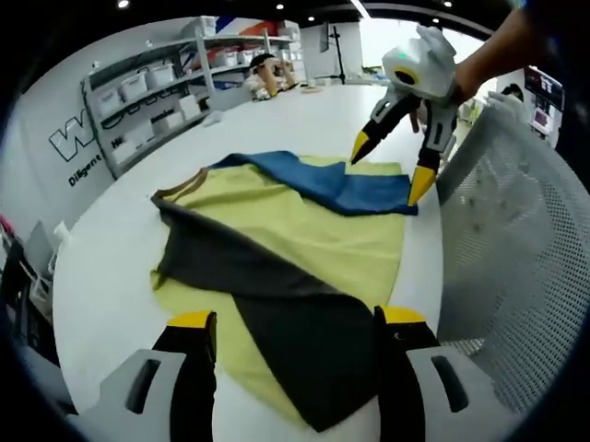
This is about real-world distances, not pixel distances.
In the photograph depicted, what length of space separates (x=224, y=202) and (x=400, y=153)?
0.342 meters

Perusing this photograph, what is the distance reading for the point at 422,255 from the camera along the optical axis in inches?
6.91

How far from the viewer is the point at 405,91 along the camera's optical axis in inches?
6.84

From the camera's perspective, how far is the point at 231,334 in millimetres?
147

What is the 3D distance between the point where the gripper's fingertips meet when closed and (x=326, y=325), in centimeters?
4.8

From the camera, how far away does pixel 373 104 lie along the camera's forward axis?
2.320ft

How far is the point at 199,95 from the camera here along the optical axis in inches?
87.58

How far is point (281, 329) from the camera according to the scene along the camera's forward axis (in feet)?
0.478

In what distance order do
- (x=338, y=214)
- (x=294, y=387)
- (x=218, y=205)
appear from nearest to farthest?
(x=294, y=387) < (x=338, y=214) < (x=218, y=205)

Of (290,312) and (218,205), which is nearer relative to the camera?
(290,312)

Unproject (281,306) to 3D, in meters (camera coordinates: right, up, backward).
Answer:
(-0.015, -0.076, -0.161)

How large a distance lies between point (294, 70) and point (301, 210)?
15.392 ft

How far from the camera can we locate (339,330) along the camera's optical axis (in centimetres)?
13.8

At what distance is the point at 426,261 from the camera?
169 millimetres

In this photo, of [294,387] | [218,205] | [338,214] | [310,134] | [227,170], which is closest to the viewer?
[294,387]

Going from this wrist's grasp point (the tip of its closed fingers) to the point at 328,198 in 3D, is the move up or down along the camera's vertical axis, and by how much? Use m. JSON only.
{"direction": "up", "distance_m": 0.078}

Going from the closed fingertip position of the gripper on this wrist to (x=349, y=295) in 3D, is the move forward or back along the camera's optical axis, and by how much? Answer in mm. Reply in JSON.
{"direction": "forward", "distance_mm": 35}

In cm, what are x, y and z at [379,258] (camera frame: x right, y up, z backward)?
(8.1, -3.9, -18.4)

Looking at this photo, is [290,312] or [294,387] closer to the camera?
[294,387]

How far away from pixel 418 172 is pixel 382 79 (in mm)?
3527

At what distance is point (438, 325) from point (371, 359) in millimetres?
69

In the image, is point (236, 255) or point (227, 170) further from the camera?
point (227, 170)

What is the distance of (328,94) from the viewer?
1018 mm

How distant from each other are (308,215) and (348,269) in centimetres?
9.2

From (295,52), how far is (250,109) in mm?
3966

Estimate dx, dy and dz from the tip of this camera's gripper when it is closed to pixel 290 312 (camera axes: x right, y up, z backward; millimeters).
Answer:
(-4, -29, -31)

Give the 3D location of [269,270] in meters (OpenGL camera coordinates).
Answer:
(-0.029, -0.050, -0.188)
